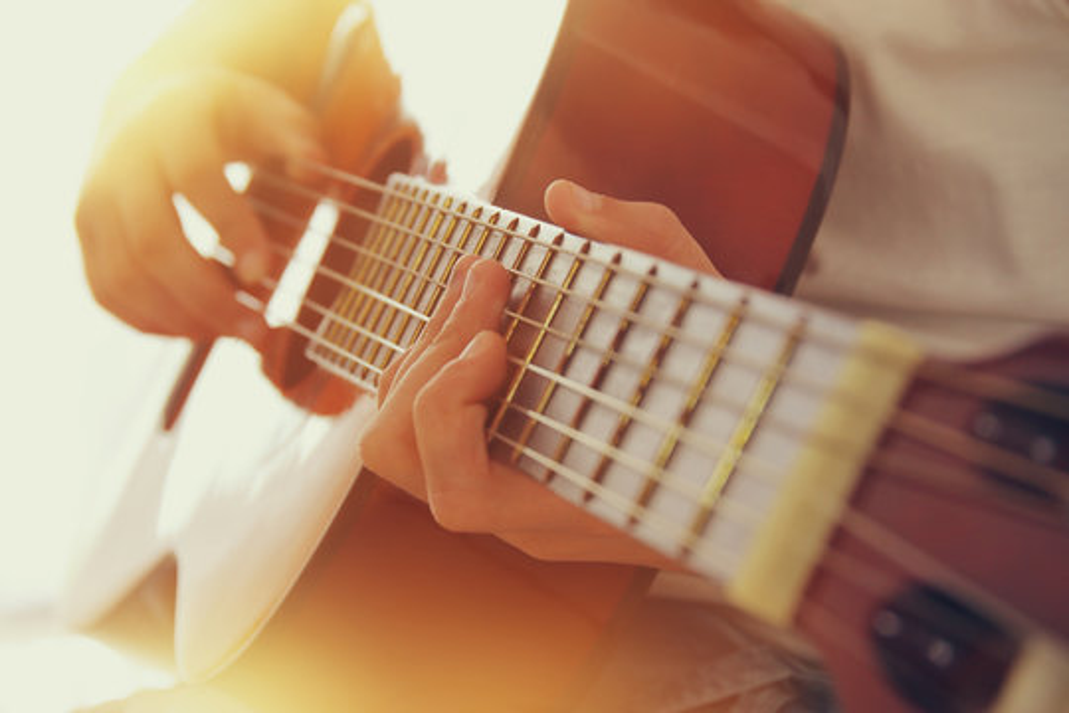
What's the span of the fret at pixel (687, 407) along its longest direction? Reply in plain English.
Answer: The longest visible dimension of the fret at pixel (687, 407) is 0.045 m.
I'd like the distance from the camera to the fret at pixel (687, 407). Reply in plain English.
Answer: From the lens, the fret at pixel (687, 407) is about 0.230 m away.
